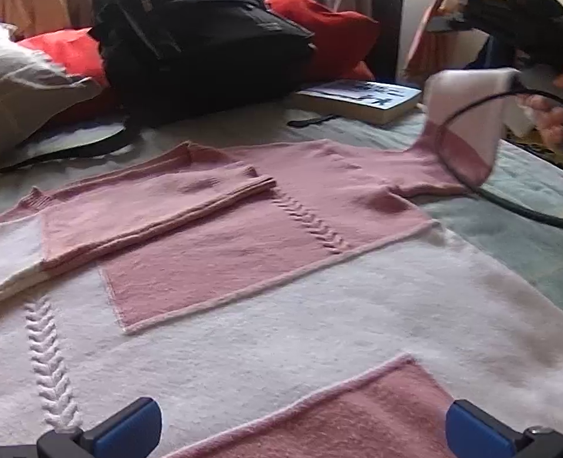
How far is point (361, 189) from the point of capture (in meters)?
0.434

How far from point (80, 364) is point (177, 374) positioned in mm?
61

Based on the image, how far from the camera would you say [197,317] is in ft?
0.888

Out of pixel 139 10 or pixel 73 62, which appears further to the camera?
pixel 73 62

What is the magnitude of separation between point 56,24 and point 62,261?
164.6cm

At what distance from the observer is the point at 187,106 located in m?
0.675

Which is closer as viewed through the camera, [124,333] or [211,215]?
[124,333]

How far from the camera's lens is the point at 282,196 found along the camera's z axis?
1.393ft

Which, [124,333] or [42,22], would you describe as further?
[42,22]

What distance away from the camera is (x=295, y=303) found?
0.945ft

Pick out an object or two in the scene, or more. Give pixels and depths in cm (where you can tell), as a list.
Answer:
- black cable [544, 217]
- bed [559, 270]: 35.9 cm
- black backpack [198, 33]: 61.3 cm

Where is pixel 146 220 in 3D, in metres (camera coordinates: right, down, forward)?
(-0.116, -0.009, 0.366)

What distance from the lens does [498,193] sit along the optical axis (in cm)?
51.1

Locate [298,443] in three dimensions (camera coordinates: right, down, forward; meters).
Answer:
(0.008, 0.103, 0.193)

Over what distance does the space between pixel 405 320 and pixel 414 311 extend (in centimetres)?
1.2

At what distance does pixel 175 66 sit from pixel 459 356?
536 millimetres

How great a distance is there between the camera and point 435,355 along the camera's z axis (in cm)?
24.7

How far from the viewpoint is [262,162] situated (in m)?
0.498
